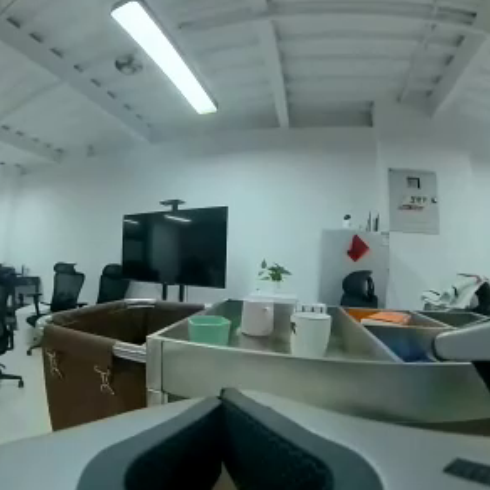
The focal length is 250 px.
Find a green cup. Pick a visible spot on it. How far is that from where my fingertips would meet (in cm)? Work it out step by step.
Where the fingertips would meet: pixel (236, 384), depth: about 11.0 cm
Green cup: pixel (210, 329), depth: about 39.3 cm
Forward = object depth - fingertip depth = 39.3 - 11.0 = 28.3 cm
Right of the fingertips: about -2.1 cm
Down from the fingertips: about 4.4 cm
Straight-line distance = sqrt(forward^2 + right^2 + down^2) = sqrt(28.3^2 + (-2.1)^2 + 4.4^2) = 28.7 cm
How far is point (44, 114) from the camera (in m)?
2.442
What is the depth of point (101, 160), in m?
3.269
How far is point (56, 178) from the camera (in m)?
3.590
